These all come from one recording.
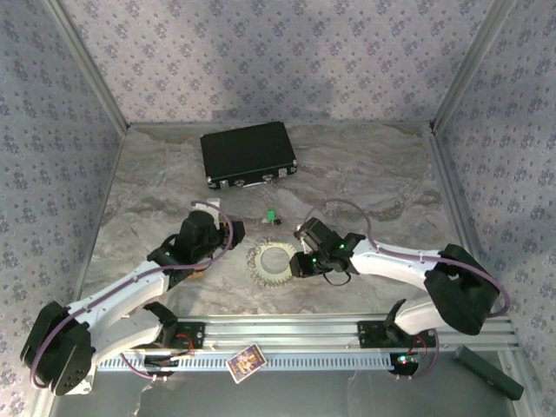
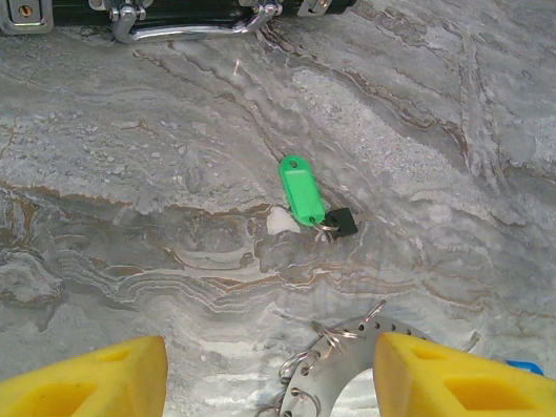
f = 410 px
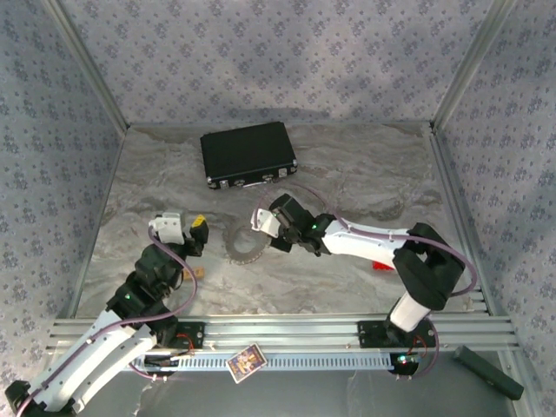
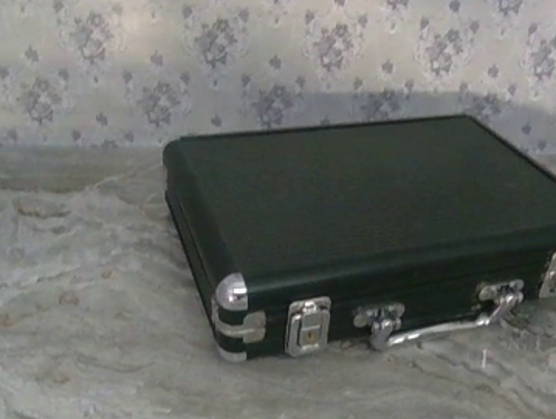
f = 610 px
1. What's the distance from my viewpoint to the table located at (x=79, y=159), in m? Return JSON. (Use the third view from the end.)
{"result_m": 0.211}
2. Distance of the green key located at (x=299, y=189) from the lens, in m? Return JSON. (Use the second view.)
{"result_m": 0.259}
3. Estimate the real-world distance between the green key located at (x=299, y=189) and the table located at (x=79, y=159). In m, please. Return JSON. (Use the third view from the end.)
{"result_m": 0.128}
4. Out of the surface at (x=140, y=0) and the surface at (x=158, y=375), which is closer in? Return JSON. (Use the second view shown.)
{"result": "surface at (x=158, y=375)"}
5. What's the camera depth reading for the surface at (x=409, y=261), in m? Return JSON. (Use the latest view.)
{"result_m": 0.378}
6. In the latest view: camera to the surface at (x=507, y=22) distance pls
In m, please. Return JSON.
{"result_m": 0.615}
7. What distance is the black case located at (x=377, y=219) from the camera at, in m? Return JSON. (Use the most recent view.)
{"result_m": 0.412}
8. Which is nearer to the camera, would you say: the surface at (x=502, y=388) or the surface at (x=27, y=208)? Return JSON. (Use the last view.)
{"result": "surface at (x=502, y=388)"}
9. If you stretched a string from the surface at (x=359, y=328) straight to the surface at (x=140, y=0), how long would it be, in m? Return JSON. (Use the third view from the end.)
{"result_m": 0.225}
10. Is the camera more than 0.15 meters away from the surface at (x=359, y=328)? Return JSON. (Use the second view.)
{"result": true}
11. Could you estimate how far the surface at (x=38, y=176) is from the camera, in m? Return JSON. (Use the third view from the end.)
{"result_m": 0.199}
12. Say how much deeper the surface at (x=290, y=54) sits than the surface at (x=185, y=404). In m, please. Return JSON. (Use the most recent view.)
{"result_m": 0.257}
